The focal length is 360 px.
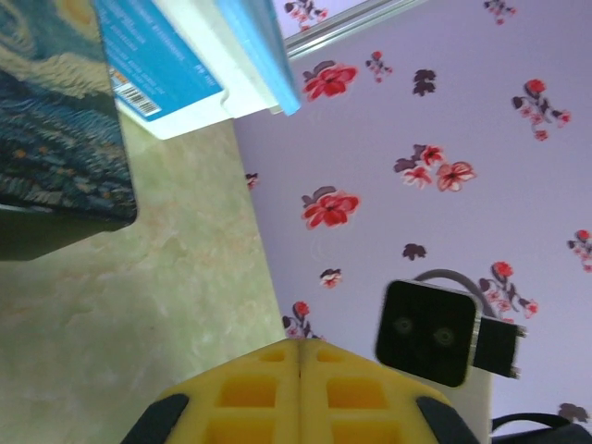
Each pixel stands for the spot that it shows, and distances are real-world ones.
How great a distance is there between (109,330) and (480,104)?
2.288ft

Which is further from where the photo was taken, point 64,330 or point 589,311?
point 589,311

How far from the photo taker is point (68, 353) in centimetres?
25.0

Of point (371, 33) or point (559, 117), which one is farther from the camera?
point (371, 33)

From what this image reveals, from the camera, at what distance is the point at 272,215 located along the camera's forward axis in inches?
30.09

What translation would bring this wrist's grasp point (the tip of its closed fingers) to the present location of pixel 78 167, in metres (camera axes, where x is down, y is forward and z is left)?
(-0.060, 0.104, 0.121)

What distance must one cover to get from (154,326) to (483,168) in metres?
0.60

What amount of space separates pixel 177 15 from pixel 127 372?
29.6 centimetres

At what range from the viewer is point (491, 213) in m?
0.64

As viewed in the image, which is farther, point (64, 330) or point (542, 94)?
point (542, 94)

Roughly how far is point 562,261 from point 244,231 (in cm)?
53.5

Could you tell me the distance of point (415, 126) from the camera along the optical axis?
0.70 m

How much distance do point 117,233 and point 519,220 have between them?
0.63m

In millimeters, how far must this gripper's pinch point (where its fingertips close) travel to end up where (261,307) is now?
507

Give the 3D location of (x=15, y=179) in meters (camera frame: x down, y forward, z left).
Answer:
(-0.019, 0.162, 0.126)

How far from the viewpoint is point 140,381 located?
0.989ft

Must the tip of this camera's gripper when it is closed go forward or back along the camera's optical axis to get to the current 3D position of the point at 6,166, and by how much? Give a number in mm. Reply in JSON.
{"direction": "forward", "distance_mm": 65}

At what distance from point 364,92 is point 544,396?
0.63 metres

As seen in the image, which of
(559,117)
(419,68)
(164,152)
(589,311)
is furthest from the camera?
(419,68)

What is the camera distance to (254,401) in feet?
0.24

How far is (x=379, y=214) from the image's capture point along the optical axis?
70.3cm

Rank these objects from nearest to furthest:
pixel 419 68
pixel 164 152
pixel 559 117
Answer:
1. pixel 164 152
2. pixel 559 117
3. pixel 419 68

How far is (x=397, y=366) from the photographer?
14.2 centimetres

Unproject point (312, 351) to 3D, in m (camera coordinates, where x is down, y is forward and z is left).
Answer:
(0.029, 0.082, -0.004)

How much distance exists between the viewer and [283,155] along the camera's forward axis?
2.551 ft

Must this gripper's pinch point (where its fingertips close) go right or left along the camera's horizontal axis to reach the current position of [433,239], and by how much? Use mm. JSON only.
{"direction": "right", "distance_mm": 252}

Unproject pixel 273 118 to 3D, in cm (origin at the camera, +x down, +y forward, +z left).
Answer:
(-22.6, 79.7, 5.0)
